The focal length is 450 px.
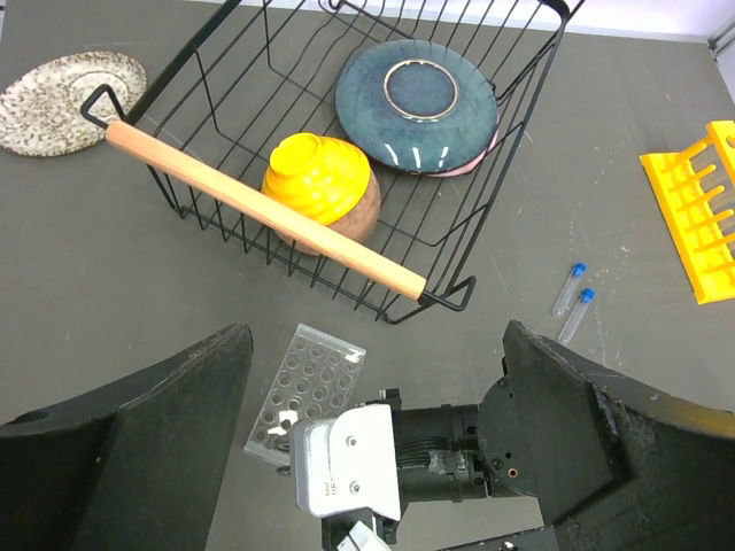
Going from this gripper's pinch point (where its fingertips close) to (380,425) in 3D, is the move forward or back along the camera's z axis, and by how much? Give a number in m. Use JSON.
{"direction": "forward", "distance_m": 0.063}

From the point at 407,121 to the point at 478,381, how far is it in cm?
31.7

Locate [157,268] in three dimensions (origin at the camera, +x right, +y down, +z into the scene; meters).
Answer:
(-0.231, -0.009, 0.479)

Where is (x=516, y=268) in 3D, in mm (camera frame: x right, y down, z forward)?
(183, -10, 574)

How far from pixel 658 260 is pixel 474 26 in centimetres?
44.9

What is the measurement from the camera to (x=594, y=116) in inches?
27.25

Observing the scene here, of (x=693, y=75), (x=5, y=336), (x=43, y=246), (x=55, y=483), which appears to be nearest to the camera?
(x=55, y=483)

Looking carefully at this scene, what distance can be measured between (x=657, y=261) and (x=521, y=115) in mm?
284

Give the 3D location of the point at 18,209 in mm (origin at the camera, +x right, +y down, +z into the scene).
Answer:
(-374, -70, 468)

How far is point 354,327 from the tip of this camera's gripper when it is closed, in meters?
0.357

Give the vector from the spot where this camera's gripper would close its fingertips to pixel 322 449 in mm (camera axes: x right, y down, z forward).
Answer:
(-24, 59, 52)

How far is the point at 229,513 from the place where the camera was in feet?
1.380

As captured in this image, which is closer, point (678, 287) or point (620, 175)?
point (678, 287)

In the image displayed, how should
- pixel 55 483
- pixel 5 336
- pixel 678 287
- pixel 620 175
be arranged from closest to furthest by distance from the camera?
pixel 55 483, pixel 5 336, pixel 678 287, pixel 620 175

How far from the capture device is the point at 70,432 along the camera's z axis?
0.063m

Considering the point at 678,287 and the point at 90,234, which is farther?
the point at 678,287

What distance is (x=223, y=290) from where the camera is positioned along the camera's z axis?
48.6 cm

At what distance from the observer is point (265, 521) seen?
425 millimetres

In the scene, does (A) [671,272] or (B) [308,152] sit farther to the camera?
(A) [671,272]

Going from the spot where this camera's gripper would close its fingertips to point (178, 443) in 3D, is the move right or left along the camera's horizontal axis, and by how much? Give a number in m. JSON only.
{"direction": "left", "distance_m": 0.043}

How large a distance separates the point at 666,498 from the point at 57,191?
58.3 cm

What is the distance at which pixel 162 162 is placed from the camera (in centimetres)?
31.2

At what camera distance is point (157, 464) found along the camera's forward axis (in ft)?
0.288

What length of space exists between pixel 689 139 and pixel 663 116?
56 mm

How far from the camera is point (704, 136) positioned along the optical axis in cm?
73.2

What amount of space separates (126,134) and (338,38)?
402 millimetres

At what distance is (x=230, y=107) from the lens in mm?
549
